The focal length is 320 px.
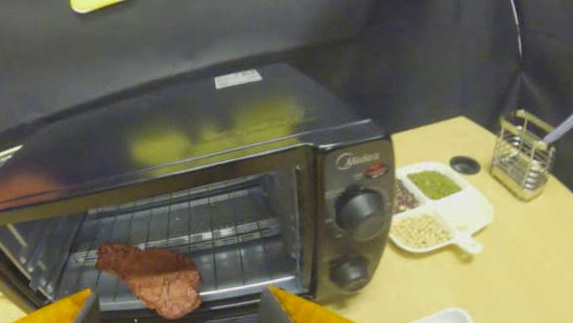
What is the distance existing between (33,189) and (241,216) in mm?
223

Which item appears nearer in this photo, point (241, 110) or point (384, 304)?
point (241, 110)

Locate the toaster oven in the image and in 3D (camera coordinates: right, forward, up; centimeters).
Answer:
[193,206], at (-11.0, 37.1, -6.2)

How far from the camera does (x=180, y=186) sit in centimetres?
17.0

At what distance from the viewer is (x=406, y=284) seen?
297 mm

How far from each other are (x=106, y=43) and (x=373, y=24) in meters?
0.504

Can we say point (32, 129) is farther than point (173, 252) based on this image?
Yes

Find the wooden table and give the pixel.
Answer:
[541,285]

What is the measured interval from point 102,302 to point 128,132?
0.188m

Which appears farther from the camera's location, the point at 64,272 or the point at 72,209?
the point at 64,272

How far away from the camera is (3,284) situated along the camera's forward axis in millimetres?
171

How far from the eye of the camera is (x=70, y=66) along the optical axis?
1.394 ft

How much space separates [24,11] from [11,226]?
1.484 feet

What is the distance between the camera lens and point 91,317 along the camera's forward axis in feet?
0.343

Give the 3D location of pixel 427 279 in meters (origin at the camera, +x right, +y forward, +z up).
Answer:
(0.162, 0.297, -0.135)

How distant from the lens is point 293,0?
51.2cm

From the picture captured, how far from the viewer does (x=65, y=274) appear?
0.251 m

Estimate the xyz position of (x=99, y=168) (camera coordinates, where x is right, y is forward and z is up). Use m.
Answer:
(-0.121, 0.186, -0.005)

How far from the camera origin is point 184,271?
0.814 ft
